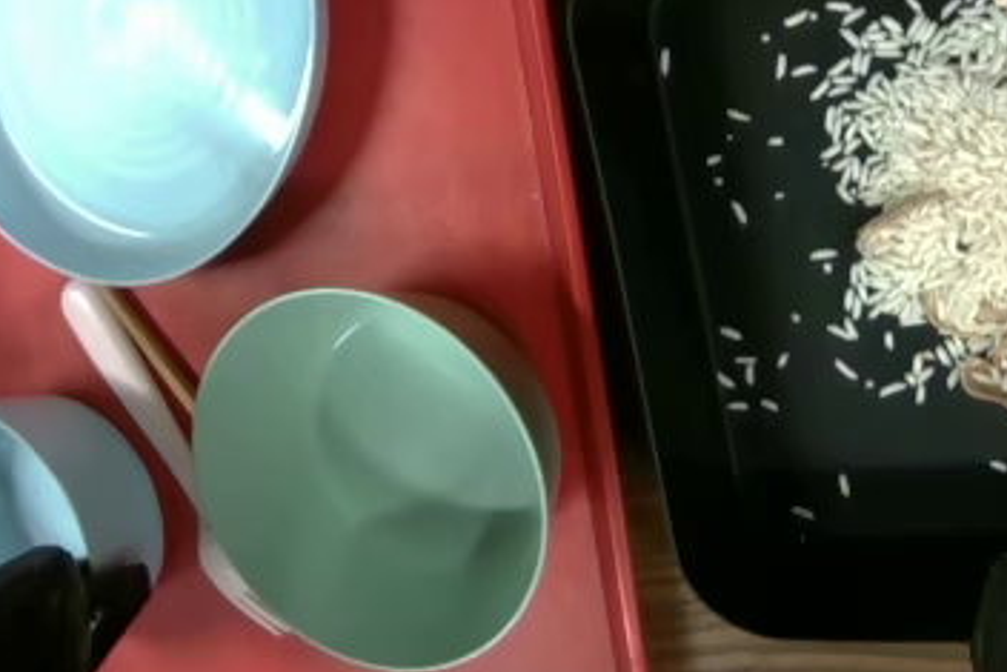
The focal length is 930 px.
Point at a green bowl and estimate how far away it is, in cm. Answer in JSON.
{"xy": [376, 427], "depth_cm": 31.7}
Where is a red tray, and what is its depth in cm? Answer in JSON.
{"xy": [427, 201], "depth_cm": 29.7}
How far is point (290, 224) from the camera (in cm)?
31.9
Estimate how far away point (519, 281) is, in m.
0.290
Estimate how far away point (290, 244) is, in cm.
32.0
